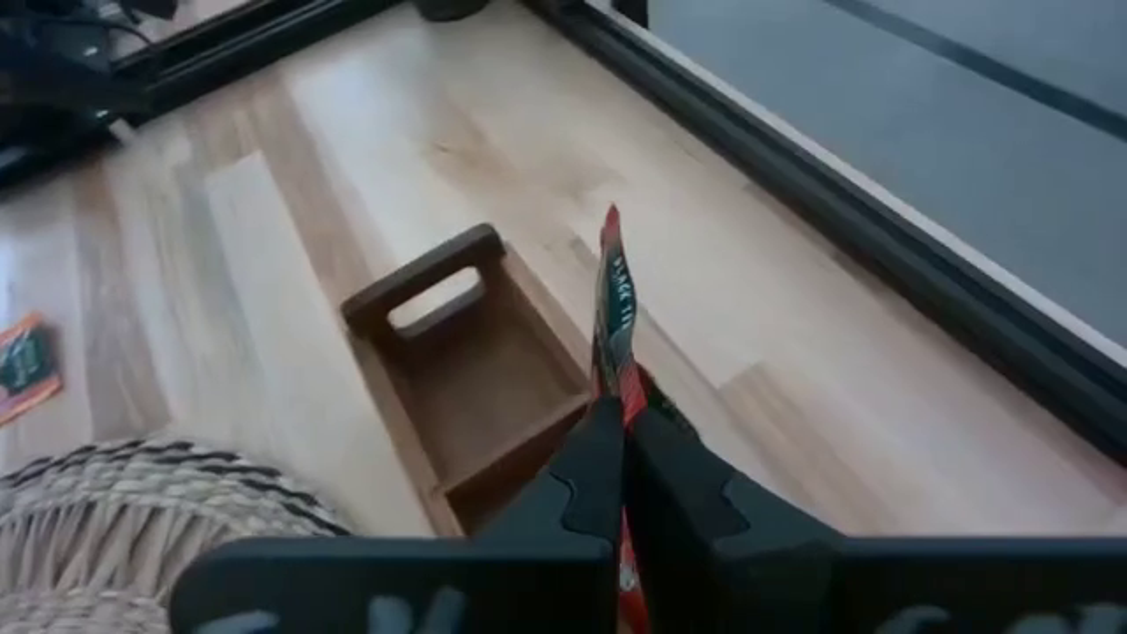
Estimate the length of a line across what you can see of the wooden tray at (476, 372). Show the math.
True span: about 7.9 cm
Opposite edges: (388, 427), (573, 322)
Span in the image = sqrt((573 - 388)^2 + (427 - 322)^2) = 213 px
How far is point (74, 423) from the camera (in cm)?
28.9
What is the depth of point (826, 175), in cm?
27.8
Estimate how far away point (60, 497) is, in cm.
26.1
